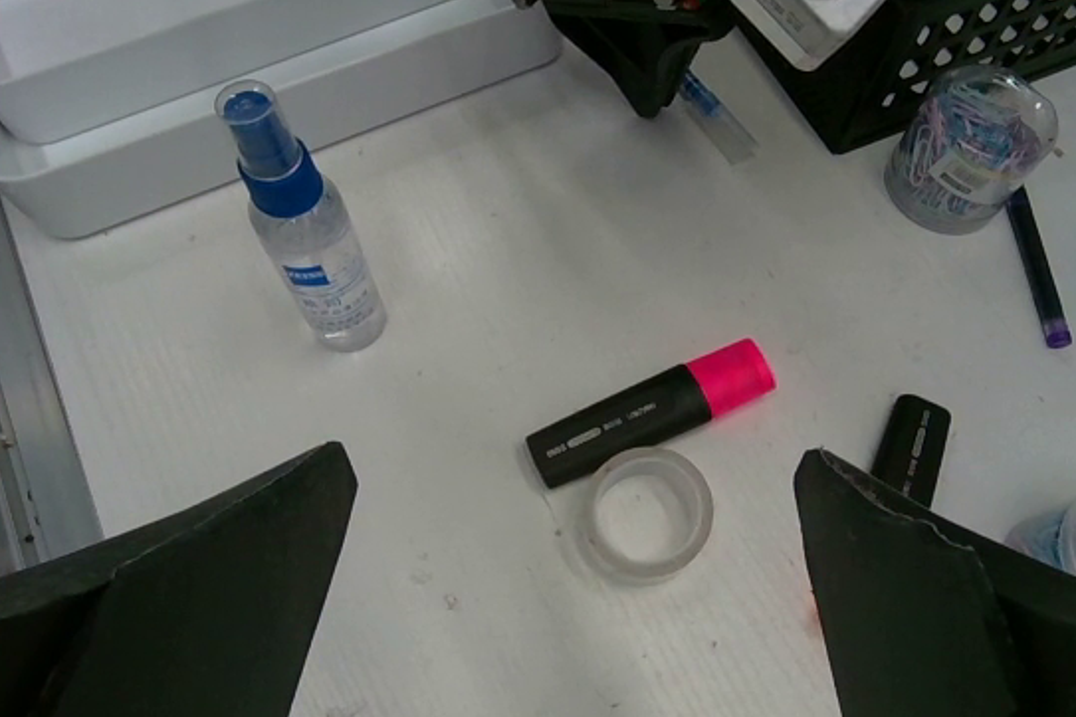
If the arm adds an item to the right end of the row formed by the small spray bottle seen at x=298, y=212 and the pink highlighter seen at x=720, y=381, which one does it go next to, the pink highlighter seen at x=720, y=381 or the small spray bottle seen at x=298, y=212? the pink highlighter
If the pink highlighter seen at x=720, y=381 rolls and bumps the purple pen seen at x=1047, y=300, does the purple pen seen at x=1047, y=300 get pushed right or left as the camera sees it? right
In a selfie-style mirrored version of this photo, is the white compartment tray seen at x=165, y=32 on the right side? yes
